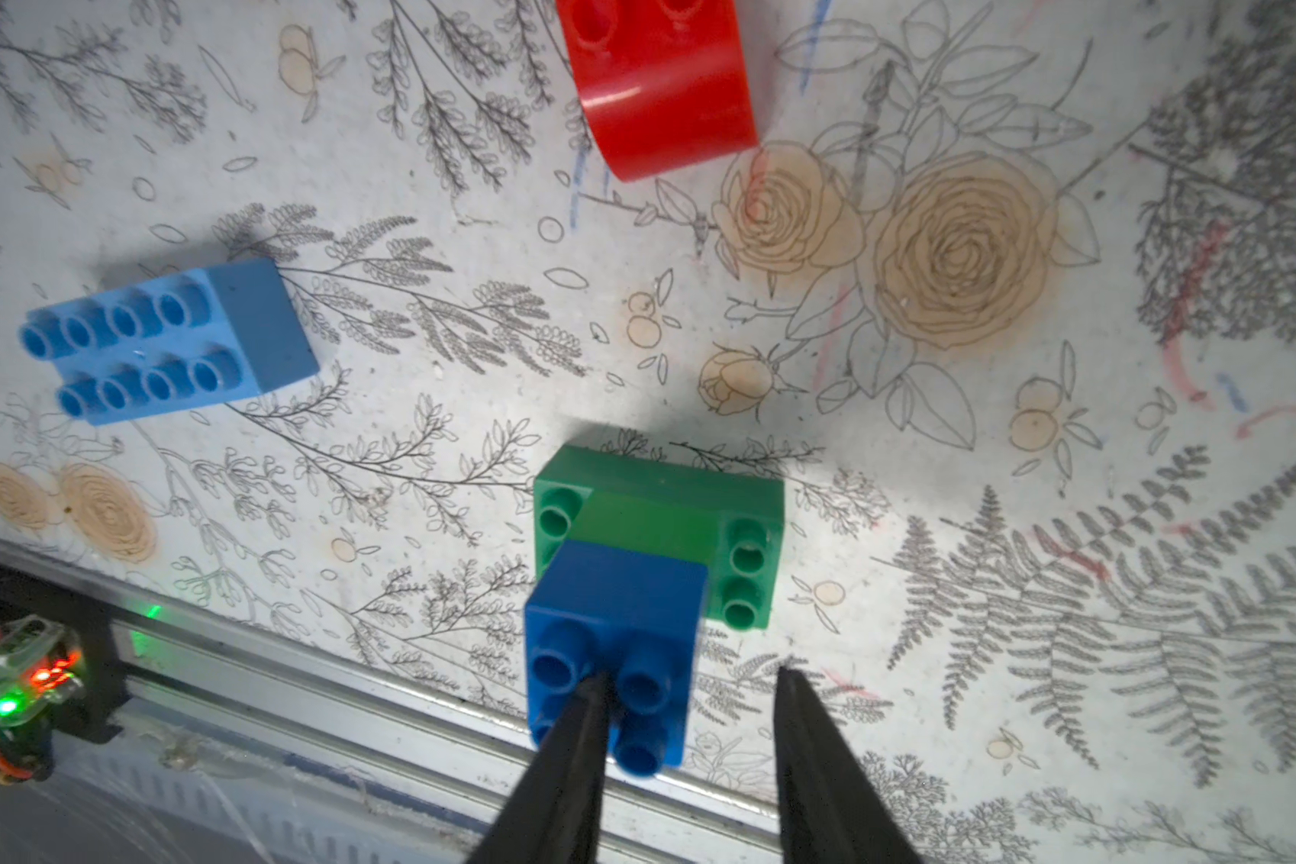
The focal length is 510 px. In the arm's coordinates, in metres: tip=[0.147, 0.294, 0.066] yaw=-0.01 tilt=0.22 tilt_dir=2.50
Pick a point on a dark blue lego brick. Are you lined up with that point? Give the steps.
Dark blue lego brick: at (196, 337)
Where the gripper would land: (693, 699)
Gap right in the picture ~ -0.136 m
Gap up in the picture ~ 0.051 m
Picture right, in the arm's axes = (cos(yaw), sin(yaw)) = (cos(-0.01), sin(-0.01)) = (1.000, -0.010)
Picture up, in the arm's axes = (-sin(yaw), cos(yaw)) = (0.010, 1.000)
Move = gap right * picture right + gap up * picture up = -0.136 * (1.000, -0.010) + 0.051 * (0.010, 1.000) = (-0.135, 0.052) m
Goal = tip + move = (0.147, 0.294) + (-0.135, 0.052) = (0.012, 0.346) m
Length of the move = sqrt((-0.135)**2 + 0.052**2) = 0.145 m
Lined up (within 0.02 m)? 0.145 >= 0.02, so no
